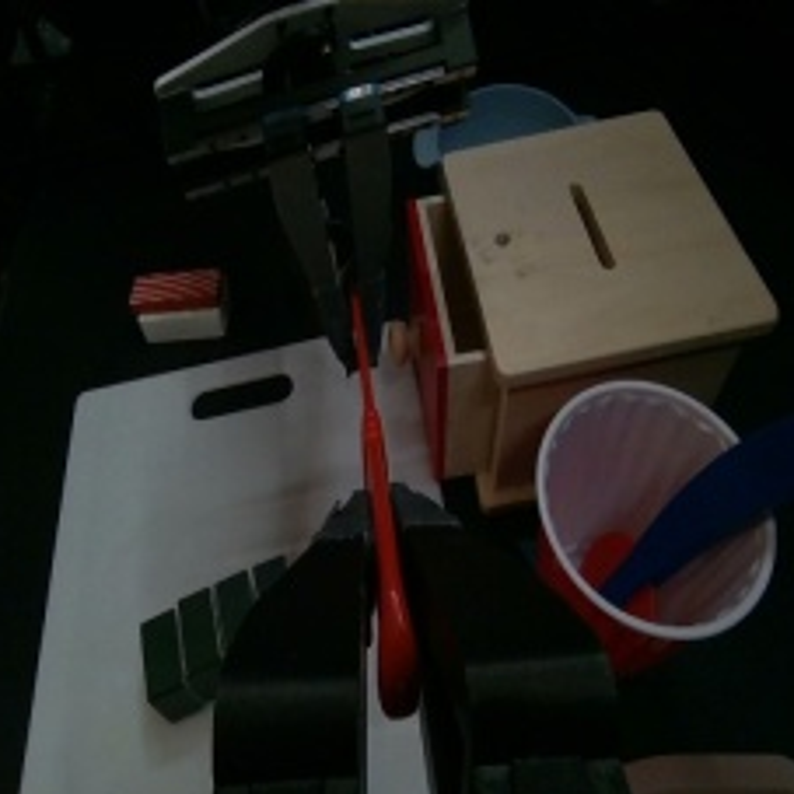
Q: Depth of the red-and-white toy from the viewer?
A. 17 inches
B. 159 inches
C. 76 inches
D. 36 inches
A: A
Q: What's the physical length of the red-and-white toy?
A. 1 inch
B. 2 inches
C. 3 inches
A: C
